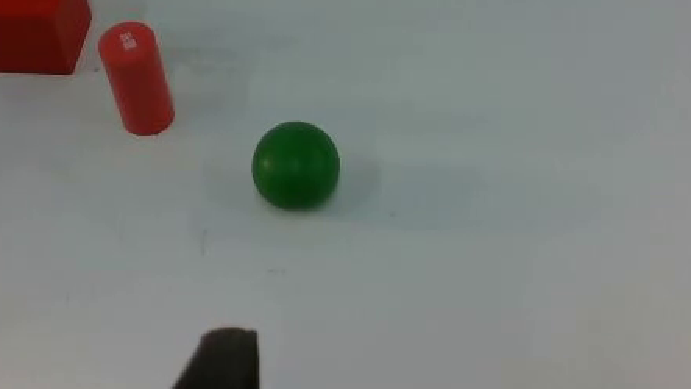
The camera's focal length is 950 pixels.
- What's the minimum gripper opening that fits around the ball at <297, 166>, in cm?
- Maybe 4.4 centimeters.
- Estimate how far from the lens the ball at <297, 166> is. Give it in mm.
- I'd say 454 millimeters.
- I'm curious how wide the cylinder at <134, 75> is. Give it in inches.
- Around 1.2 inches across.
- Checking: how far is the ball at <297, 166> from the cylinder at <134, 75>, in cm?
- My estimate is 9.6 centimeters.
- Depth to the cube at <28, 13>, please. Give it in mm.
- Maybe 508 millimeters.
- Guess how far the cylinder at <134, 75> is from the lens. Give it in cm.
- Roughly 47.8 centimeters.
